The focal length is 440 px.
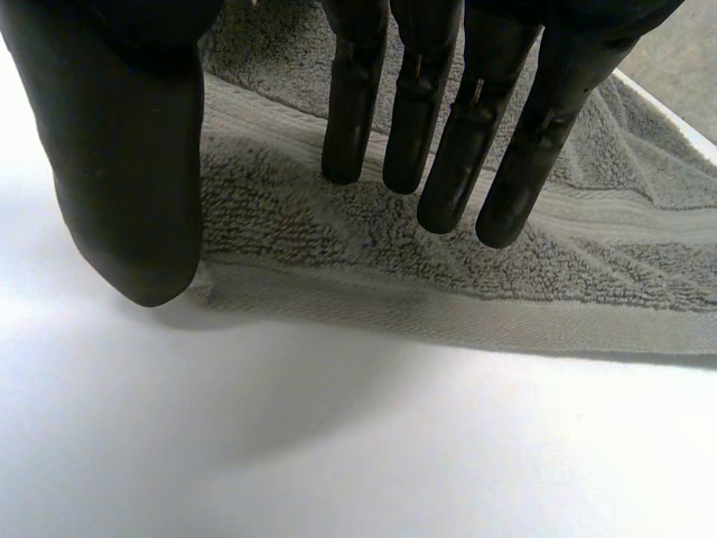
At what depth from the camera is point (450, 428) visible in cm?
13.1

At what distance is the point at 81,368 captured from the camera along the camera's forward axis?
11.3 cm

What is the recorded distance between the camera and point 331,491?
4.44 inches

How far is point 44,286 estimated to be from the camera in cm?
12.2

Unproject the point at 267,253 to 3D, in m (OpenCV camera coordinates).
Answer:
(-0.027, -0.004, 0.136)

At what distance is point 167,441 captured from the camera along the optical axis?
0.358ft

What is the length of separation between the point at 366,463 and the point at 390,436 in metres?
0.010

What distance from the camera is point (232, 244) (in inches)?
5.28

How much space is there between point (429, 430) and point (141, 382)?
0.265 feet

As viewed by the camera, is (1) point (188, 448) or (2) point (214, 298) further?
(2) point (214, 298)

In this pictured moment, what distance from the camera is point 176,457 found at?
0.108 m

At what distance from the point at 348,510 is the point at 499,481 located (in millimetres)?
46

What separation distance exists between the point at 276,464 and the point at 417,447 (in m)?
0.040

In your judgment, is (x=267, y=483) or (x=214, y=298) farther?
(x=214, y=298)

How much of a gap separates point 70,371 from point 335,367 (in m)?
0.070

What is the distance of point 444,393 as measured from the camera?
0.446 ft

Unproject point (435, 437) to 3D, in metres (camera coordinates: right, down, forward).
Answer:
(0.023, 0.050, 0.128)

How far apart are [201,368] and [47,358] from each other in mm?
38

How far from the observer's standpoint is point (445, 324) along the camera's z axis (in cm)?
14.6

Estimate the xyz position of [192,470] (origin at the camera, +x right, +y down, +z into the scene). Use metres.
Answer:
(-0.040, 0.050, 0.107)
